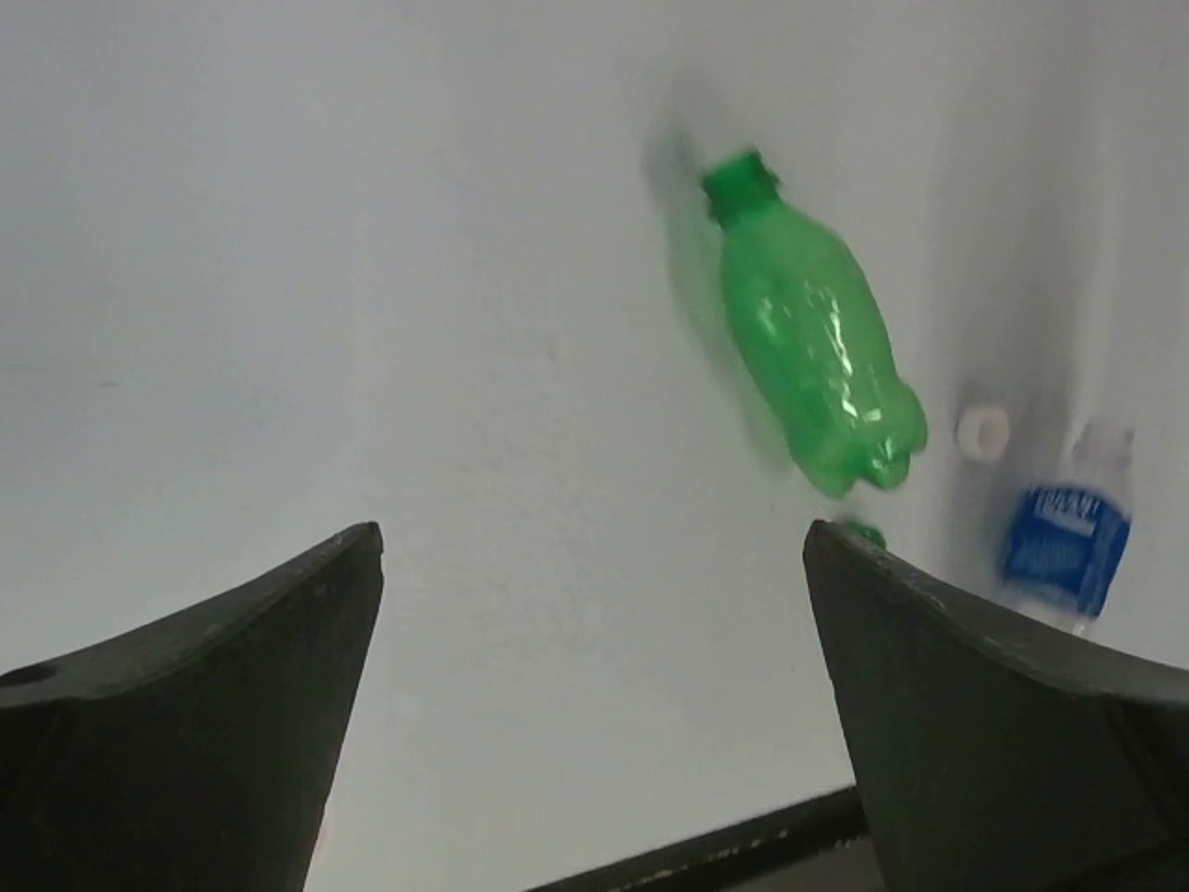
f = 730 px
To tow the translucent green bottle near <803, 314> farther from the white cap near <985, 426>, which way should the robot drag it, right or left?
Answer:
Left.
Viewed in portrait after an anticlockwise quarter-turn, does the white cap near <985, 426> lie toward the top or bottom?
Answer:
Top.
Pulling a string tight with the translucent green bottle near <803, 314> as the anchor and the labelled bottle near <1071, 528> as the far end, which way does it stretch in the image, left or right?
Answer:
Right.
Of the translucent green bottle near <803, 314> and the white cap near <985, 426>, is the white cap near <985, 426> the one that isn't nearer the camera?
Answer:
Yes.
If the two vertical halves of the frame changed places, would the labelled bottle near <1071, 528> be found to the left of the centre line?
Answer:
Yes.
